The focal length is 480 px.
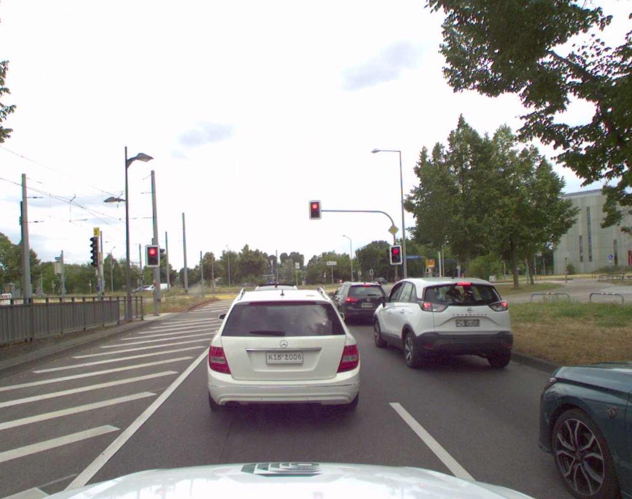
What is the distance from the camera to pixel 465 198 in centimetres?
3394

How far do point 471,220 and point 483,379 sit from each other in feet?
81.9

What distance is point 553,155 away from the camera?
31.1 feet

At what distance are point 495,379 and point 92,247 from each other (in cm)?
1847

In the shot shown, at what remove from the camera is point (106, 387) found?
6.62m

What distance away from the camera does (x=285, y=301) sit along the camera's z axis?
520cm

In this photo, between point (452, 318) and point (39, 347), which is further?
point (39, 347)

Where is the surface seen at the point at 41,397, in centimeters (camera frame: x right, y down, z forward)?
(-374, 198, 603)

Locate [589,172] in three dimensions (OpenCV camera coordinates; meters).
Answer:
(5.10, -1.40, 9.64)

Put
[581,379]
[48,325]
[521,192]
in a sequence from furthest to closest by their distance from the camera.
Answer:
[521,192] > [48,325] > [581,379]

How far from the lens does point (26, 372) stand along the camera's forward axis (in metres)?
7.86

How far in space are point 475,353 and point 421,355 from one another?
4.17ft

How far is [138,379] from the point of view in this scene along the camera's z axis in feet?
23.8

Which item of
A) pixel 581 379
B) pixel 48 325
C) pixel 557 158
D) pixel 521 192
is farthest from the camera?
pixel 521 192

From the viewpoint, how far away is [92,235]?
20316mm

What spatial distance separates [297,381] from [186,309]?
66.2 ft

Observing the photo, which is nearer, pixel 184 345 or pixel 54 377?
pixel 54 377

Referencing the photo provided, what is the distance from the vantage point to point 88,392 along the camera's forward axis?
6403 millimetres

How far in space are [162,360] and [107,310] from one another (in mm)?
6411

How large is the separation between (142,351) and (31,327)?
2409 millimetres

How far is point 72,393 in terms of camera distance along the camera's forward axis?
6236 millimetres

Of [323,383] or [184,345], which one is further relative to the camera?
[184,345]

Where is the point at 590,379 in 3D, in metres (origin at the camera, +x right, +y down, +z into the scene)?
(1.82, 0.87, 3.33)
